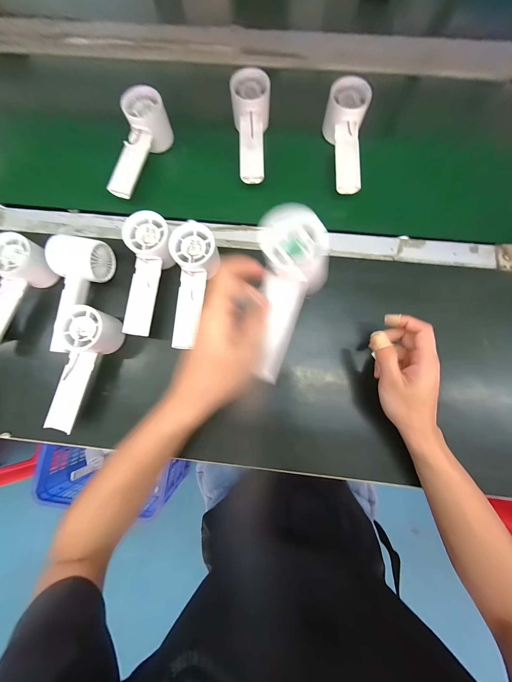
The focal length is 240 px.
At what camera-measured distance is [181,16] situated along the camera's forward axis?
505 mm

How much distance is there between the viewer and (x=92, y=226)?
0.370 metres

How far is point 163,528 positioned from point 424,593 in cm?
67.4

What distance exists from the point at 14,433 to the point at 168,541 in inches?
23.92

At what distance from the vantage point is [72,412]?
0.983 feet

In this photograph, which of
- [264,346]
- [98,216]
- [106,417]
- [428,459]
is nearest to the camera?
[264,346]

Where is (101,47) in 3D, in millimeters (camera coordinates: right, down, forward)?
(-276, -524, 426)

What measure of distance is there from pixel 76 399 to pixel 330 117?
536mm

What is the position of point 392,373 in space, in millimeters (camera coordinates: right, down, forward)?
(148, 36, 258)

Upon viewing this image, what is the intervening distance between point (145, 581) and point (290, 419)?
2.071ft

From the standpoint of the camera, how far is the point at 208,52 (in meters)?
0.431

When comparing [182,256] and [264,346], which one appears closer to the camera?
[264,346]

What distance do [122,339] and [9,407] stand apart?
0.180 meters

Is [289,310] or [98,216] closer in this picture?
[289,310]

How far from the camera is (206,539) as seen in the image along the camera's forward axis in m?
0.438

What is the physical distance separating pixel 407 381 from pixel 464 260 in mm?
230

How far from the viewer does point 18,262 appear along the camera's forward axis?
0.319 meters

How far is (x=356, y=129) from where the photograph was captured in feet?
1.181

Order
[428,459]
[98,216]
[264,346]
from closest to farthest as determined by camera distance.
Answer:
1. [264,346]
2. [428,459]
3. [98,216]

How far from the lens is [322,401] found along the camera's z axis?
0.475 meters

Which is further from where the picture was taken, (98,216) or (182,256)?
(98,216)

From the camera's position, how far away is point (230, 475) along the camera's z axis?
483mm

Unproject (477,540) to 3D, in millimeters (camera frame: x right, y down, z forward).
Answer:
(234, 211, 252)
